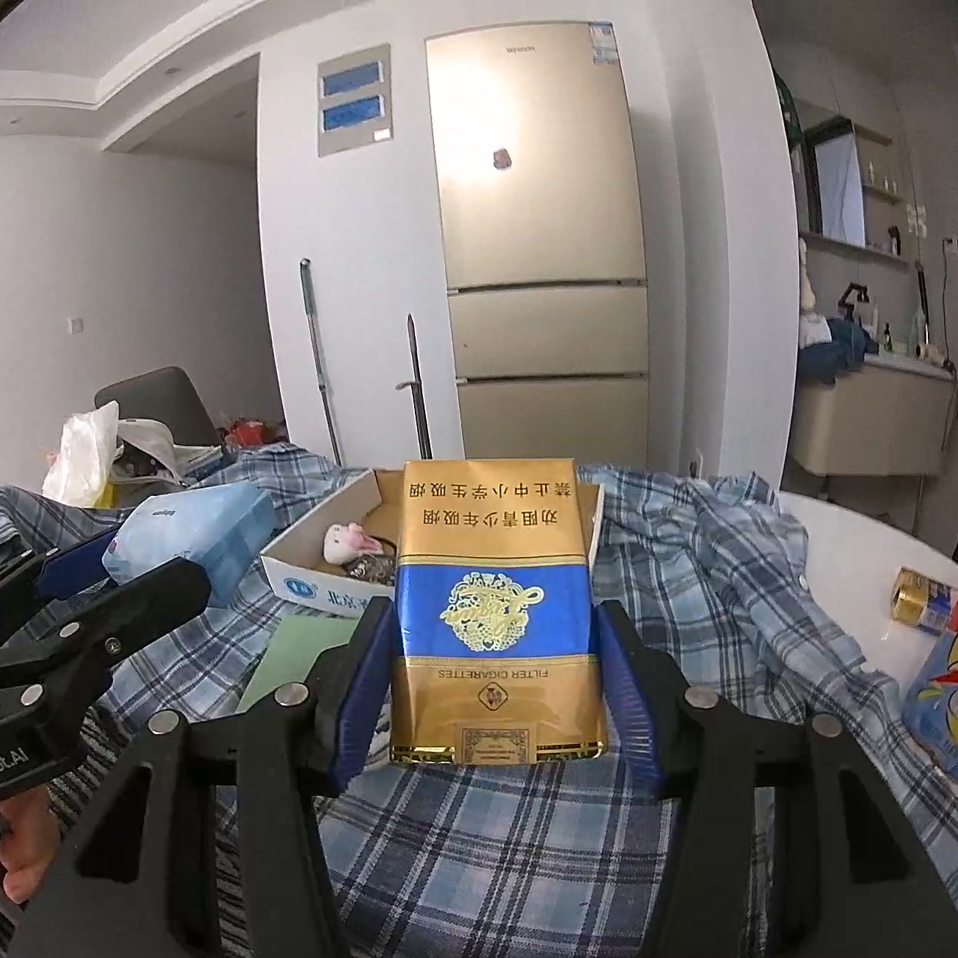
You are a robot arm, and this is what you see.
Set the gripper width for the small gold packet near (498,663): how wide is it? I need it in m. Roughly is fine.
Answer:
The small gold packet near (498,663) measures 0.05 m across.
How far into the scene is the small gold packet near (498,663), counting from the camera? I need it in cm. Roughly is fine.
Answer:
From the lens, the small gold packet near (498,663) is about 11 cm away.
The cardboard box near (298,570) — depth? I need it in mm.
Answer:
The z-distance from the camera to the cardboard box near (298,570) is 303 mm.
